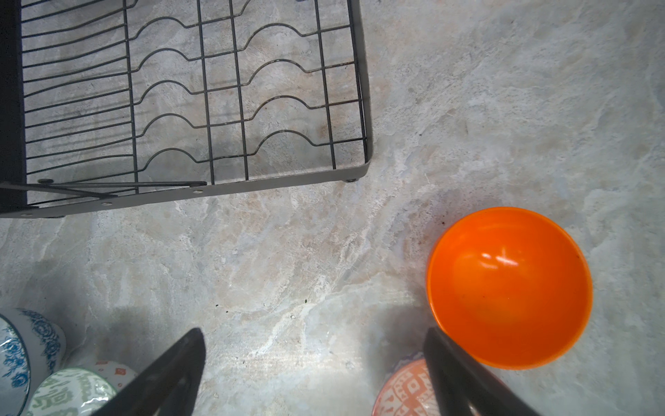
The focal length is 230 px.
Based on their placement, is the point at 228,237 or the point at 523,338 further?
the point at 228,237

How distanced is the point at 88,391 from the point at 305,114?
14.61 inches

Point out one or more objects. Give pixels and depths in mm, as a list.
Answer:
- orange bowl (510, 288): 201 mm

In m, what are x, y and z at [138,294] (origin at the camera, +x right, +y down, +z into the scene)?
(-0.209, 0.096, 0.277)

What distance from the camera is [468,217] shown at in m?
0.180

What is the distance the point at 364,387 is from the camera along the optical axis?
0.238 m

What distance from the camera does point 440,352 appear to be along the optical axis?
0.077m

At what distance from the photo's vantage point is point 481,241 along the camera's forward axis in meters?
0.201

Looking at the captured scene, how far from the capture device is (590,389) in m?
0.212

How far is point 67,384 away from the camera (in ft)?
0.788

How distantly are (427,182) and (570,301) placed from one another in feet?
0.440

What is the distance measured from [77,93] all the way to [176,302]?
282 millimetres

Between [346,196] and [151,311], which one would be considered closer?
[346,196]

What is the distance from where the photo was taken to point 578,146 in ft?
0.727

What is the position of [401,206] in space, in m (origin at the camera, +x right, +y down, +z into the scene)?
(0.089, -0.002, 0.241)

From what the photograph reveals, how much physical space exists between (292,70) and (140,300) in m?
0.305

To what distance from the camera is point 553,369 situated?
0.709 ft

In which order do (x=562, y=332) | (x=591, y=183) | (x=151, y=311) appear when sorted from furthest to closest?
(x=151, y=311)
(x=591, y=183)
(x=562, y=332)
